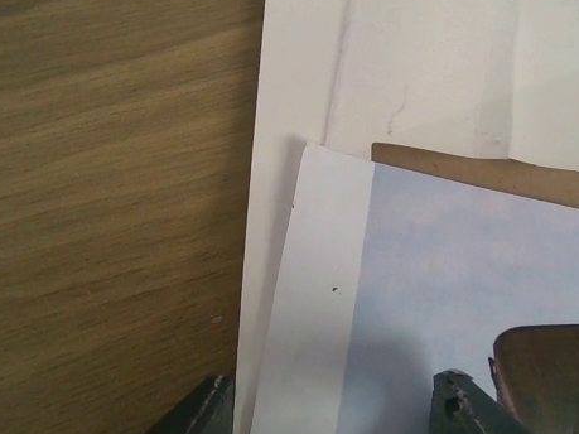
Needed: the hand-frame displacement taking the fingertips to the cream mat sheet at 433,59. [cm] Looks like 2.5 cm to the right, 5.7 cm up and 5.6 cm forward.
